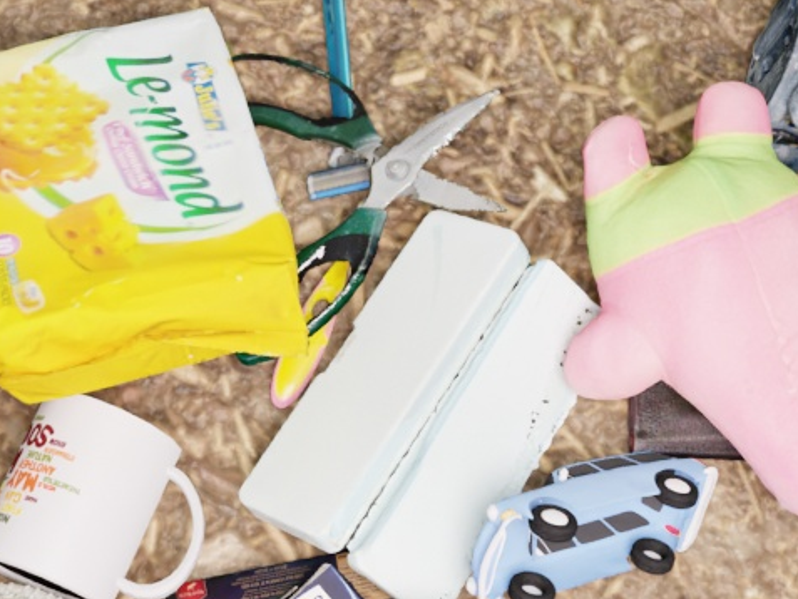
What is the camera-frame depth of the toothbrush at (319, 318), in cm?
84.9
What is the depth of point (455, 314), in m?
0.846
